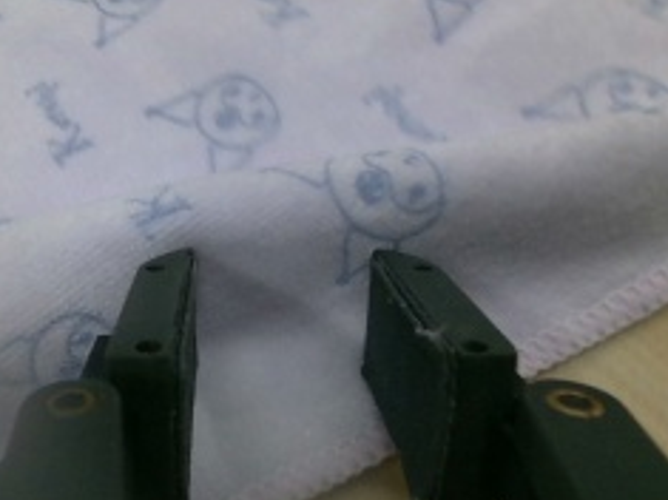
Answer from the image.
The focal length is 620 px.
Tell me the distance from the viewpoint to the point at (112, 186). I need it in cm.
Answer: It's about 14.1 cm away.
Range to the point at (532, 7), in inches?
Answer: Approximately 6.2 in.
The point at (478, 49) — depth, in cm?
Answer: 15.1 cm, roughly.
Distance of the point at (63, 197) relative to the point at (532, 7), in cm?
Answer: ~12.0 cm
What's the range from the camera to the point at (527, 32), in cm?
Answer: I'd say 15.2 cm.
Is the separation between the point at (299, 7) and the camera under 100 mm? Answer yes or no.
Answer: No.
